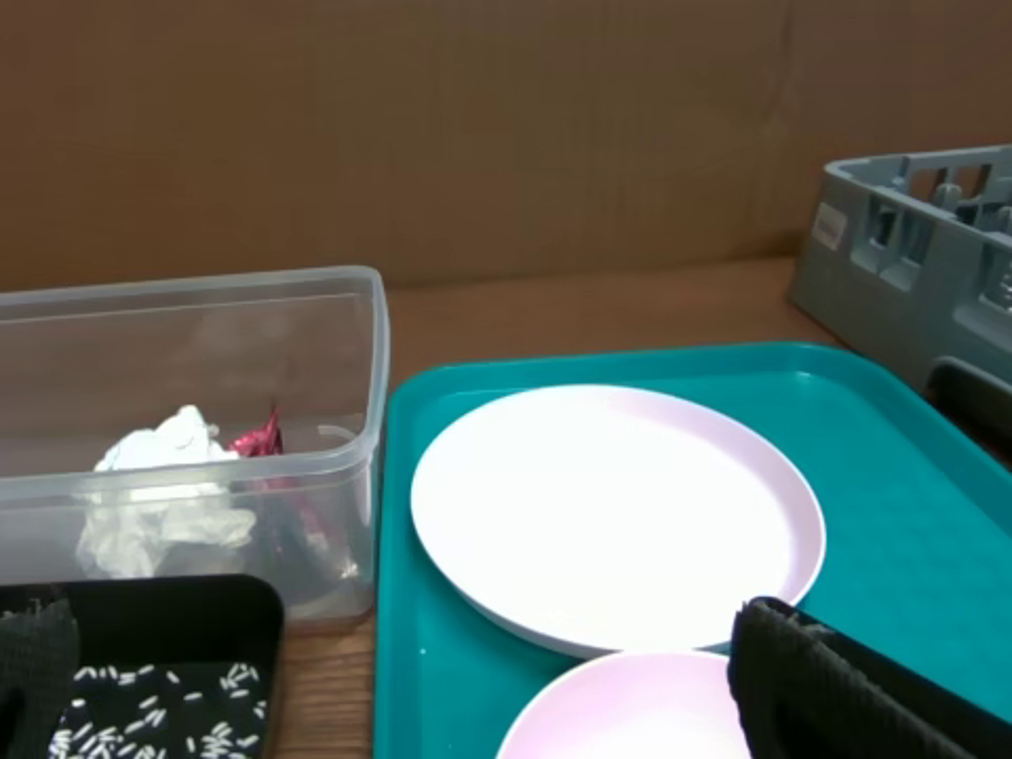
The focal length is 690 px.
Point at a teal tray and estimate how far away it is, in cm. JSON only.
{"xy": [945, 589], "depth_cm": 28.9}
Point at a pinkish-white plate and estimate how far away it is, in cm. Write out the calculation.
Position in the image: (618, 515)
Edges: (418, 534), (817, 502)
Apparent size = sqrt((817 - 418)^2 + (534 - 502)^2) = 400 px
True size: about 18.2 cm
Distance from the camera = focal length * true size / apparent size = 690 * 18.2 / 400 = 31.4 cm
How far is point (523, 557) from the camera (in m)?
0.318
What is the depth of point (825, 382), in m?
0.429
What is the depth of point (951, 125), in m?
0.561
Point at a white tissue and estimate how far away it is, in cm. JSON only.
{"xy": [144, 519], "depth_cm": 25.2}
